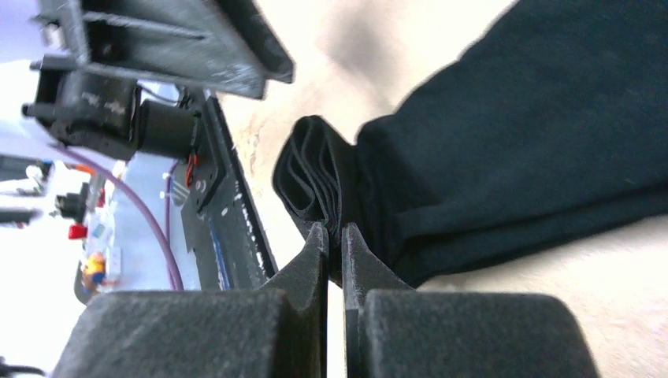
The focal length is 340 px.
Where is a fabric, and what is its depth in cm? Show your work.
Pixel: (511, 164)
Edge pixels: (481, 40), (545, 248)
Span in pixels = sqrt((545 - 481)**2 + (248 - 40)**2) = 218 px
Actual span ~ 9.3 cm
Depth = focal length * actual span / span in pixels = 340 * 9.3 / 218 = 14.5 cm
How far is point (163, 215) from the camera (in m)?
0.490
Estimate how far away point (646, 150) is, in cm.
10.5
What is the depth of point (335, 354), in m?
0.109
